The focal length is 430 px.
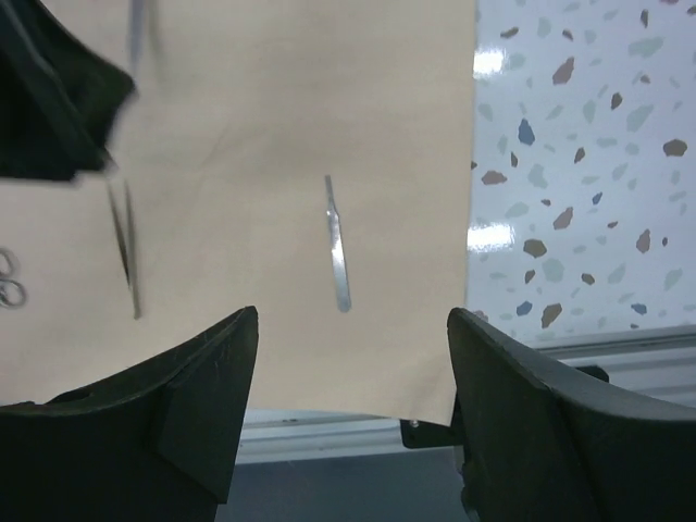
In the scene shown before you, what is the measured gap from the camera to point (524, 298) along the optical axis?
39.0cm

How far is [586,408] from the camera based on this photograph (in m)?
0.06

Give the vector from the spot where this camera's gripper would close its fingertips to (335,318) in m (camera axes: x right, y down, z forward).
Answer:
(-0.018, 0.029, 0.252)

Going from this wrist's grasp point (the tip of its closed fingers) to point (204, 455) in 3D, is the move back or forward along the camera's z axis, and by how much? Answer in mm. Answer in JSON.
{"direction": "back", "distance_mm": 52}

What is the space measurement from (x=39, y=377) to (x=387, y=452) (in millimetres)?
367

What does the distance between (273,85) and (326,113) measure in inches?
1.92

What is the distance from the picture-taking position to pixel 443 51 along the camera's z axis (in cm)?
33.5

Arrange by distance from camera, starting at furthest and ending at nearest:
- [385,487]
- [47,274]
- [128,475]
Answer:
[385,487]
[47,274]
[128,475]

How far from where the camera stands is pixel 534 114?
1.138 feet

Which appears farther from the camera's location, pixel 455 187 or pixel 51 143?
pixel 455 187

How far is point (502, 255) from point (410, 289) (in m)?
0.09

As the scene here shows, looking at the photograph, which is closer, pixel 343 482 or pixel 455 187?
pixel 455 187

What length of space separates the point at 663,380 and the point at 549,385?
42.1 centimetres

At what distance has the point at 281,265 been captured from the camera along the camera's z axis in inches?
15.37

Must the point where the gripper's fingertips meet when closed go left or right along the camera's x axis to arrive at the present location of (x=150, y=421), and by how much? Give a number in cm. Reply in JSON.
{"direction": "left", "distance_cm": 3.4}

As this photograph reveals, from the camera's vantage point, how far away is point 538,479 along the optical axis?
77 millimetres

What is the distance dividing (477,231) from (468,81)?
0.406ft

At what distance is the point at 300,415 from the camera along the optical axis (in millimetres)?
434

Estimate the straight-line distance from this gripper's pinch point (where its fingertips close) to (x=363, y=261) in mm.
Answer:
238

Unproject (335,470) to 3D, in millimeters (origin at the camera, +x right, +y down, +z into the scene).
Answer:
(-22, 214, 449)

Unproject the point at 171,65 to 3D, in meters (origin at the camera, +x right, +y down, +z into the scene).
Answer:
(-0.152, -0.166, 0.348)

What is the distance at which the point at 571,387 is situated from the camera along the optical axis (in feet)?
0.26

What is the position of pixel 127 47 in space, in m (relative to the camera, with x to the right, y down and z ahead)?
(-0.187, -0.180, 0.345)

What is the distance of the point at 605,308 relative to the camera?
38.9 cm

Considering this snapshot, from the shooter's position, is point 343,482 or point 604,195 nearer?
point 604,195

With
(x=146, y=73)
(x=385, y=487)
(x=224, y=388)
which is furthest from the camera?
(x=385, y=487)

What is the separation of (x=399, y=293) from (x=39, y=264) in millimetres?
341
